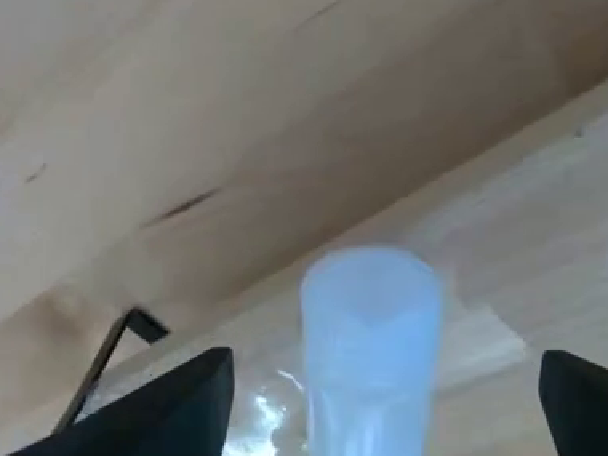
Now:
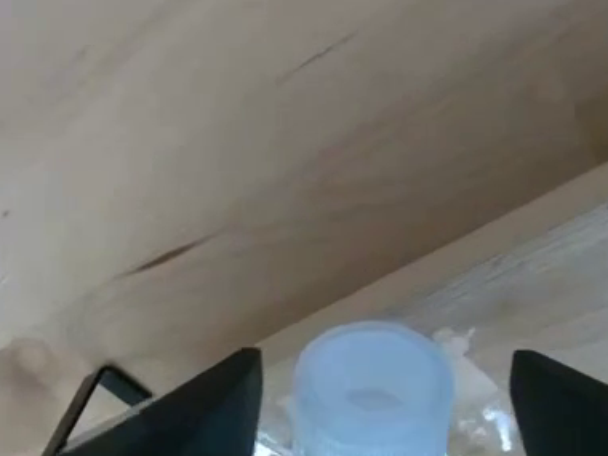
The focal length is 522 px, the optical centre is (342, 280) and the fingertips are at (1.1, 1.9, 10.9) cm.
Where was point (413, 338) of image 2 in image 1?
[406, 258]
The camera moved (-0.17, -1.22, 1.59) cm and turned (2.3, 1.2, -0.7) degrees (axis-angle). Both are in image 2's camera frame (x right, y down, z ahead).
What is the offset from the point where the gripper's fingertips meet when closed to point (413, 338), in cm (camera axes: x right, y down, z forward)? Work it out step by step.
Same point in image 1: (406, 258)
Lens distortion: small
Without the rotation = (406, 258) rotated by (-2.3, -1.2, 0.7) degrees = (395, 280)
Parallax in y = 280 - 338 = -58 px
Pixels from centre = 280 - 280 = 0 px
Depth = (focal length · move down - pixels from centre · move ahead) / parallax = (522 · (-1.22) - 0 · 1.59) / (-58) = (-636.84 - 0) / (-58) = -636.84 / (-58) = 11.0 cm
Right of the camera = (x - centre x) · depth / focal length = (413 - 342) · 11.0 / 522 = 1.5 cm
Down from the camera = (y - centre y) · depth / focal length = (338 - 280) · 11.0 / 522 = 1.2 cm
Offset = (right, down, depth) - fingertips = (1.5, 1.2, 11.0) - (1.1, 1.9, 10.9) = (0.4, -0.7, 0.1) cm
Would closing now pinch that exact spot? yes
